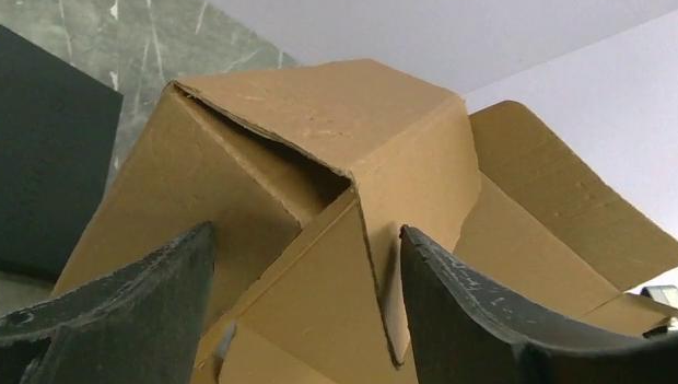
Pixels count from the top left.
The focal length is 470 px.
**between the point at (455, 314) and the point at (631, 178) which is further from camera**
The point at (631, 178)

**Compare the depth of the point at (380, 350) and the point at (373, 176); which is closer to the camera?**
The point at (373, 176)

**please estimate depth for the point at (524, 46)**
81.2cm

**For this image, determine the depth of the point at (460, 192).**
24.9cm

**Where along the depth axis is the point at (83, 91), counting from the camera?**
35.5cm

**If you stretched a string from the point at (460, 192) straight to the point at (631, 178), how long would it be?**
65.9cm

